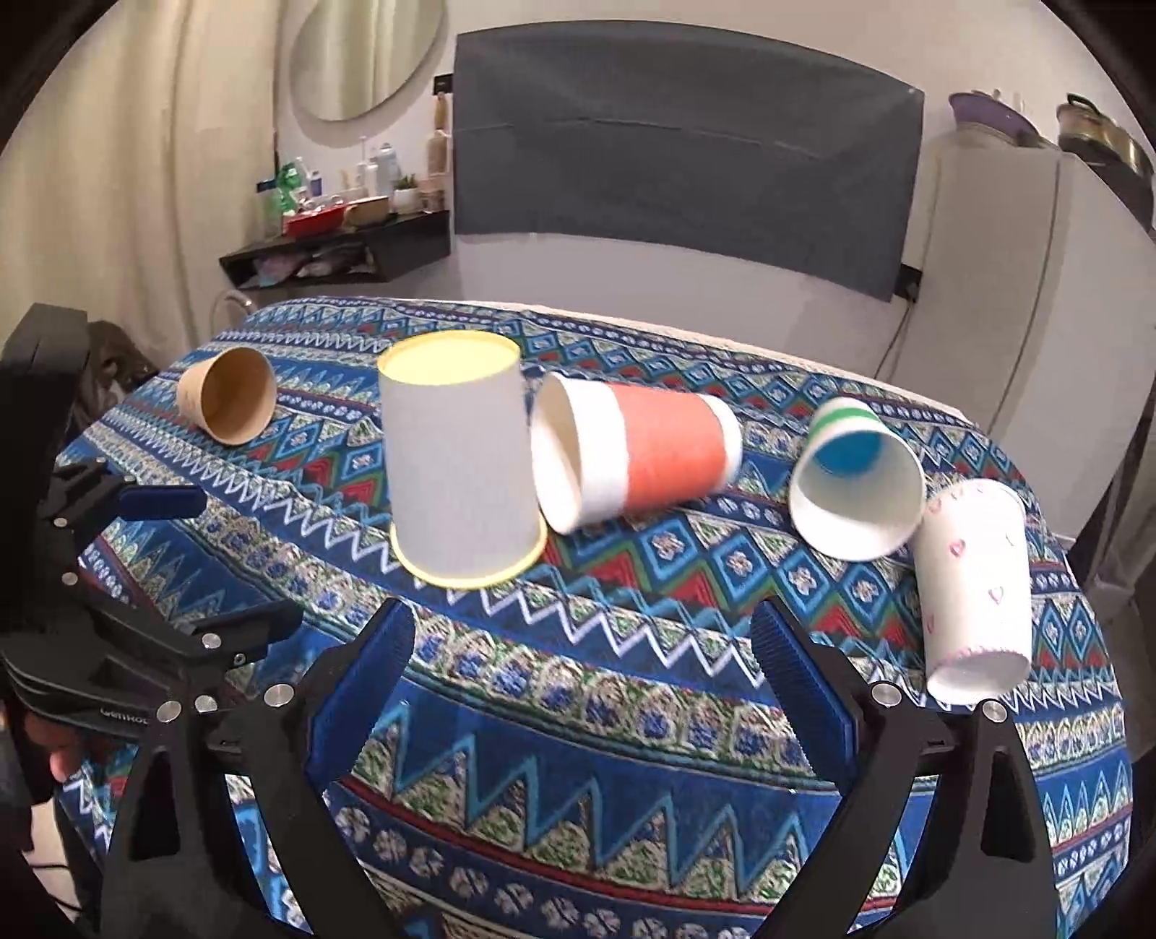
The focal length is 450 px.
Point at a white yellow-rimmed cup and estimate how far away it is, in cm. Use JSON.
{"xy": [467, 526], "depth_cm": 17.2}
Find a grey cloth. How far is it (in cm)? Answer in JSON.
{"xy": [720, 141], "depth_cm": 76.7}
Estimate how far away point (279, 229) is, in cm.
96.3
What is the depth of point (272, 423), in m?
0.284
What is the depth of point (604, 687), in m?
0.155
